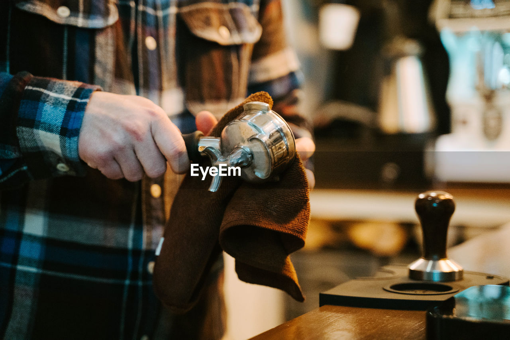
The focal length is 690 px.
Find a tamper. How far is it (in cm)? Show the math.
Position in the image: (434, 239)
Endpoints: (434, 192), (435, 281)
Span in the image = √((435 - 434)² + (281 - 192)²) = 89 px
True span ≈ 9.6 cm
Depth = focal length · true span / span in the image = 690 · 9.6 / 89 = 74.4 cm
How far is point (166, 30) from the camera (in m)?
0.885
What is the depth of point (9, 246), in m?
0.838
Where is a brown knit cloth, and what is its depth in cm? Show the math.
Position in the image: (234, 229)
Endpoints: (156, 292), (303, 173)
Span in the image = √((303 - 156)² + (292 - 173)²) = 189 px
True span ≈ 18.3 cm
Depth = focal length · true span / span in the image = 690 · 18.3 / 189 = 66.8 cm
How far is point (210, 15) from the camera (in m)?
0.944
